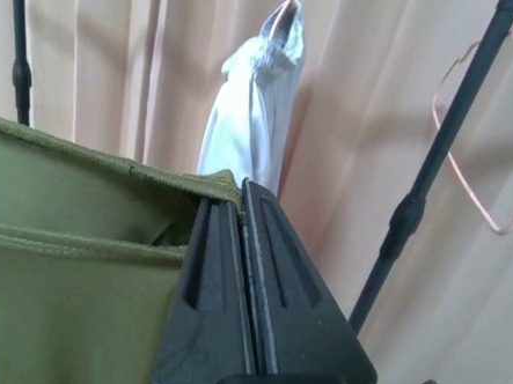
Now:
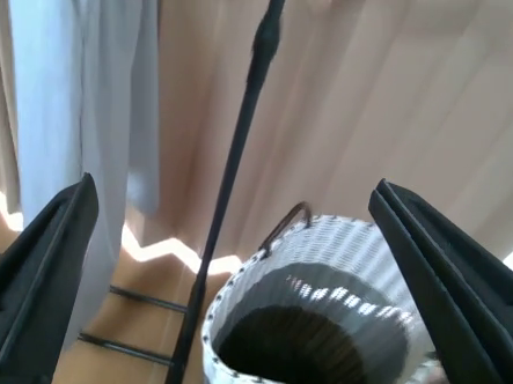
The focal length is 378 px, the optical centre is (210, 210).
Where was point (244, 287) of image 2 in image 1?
out of view
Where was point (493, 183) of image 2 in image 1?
out of view
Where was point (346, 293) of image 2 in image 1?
out of view
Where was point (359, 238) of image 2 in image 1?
out of view
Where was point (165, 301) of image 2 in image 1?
out of view
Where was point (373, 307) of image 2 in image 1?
out of view
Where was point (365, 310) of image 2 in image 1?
out of view
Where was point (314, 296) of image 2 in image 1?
out of view
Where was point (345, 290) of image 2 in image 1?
out of view
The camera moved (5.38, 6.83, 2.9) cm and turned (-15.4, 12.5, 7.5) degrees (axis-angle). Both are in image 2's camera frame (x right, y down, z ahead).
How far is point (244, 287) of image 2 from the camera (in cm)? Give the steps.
Same point in image 1: out of view, so can't triangulate
Estimated depth ≈ 71.1 cm
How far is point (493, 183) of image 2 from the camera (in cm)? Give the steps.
Same point in image 1: out of view, so can't triangulate
Estimated depth ≈ 86.5 cm
